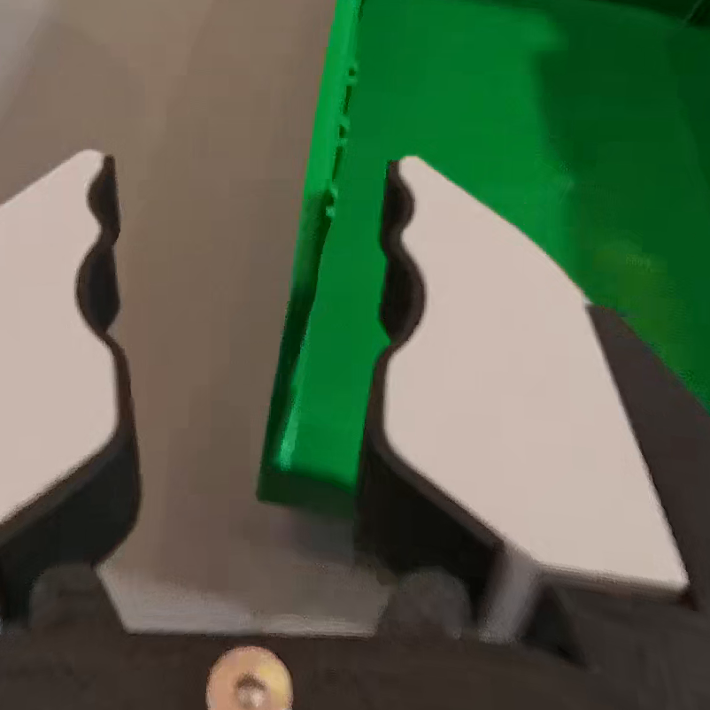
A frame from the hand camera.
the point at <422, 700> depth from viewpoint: 5.8 cm
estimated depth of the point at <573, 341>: 9.3 cm
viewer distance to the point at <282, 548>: 20.9 cm
